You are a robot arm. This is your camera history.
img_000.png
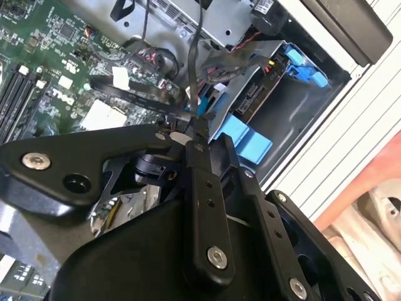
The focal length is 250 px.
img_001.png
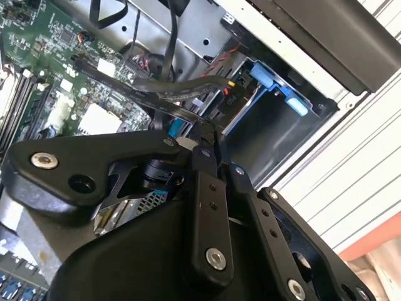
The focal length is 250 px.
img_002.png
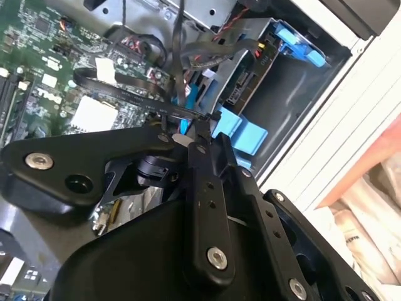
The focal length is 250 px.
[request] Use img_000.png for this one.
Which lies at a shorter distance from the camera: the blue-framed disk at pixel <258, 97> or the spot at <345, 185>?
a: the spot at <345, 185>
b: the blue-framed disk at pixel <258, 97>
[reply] b
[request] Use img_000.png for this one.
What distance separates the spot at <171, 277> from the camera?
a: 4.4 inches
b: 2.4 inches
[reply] b
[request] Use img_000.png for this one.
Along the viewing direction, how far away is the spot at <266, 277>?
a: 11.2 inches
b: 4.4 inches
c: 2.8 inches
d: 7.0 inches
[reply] c
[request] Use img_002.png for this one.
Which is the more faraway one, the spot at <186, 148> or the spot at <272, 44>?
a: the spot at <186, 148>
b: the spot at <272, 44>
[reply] b
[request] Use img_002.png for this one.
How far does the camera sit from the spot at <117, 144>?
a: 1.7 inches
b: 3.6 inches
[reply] b
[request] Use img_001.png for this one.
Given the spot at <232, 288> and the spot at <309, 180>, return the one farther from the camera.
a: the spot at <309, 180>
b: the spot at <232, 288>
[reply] a
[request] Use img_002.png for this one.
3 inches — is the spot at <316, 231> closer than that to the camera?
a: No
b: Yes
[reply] a
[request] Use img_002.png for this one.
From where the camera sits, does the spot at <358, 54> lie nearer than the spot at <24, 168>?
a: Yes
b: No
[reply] b
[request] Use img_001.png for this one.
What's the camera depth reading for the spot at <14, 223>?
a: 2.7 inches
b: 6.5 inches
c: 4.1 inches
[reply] a
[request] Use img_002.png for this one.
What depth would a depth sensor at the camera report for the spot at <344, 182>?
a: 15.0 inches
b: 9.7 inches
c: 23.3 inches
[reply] c
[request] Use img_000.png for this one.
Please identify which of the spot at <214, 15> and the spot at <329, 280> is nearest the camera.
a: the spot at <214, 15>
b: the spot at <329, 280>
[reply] b
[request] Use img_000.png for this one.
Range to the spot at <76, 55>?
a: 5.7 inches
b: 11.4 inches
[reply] b
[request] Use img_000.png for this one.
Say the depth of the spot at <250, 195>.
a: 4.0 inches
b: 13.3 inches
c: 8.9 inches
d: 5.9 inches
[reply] a
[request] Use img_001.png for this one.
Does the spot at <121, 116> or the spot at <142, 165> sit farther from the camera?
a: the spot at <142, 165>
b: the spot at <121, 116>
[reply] b
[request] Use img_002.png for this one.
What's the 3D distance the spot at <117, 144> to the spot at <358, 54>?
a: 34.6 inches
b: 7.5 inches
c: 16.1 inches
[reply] b
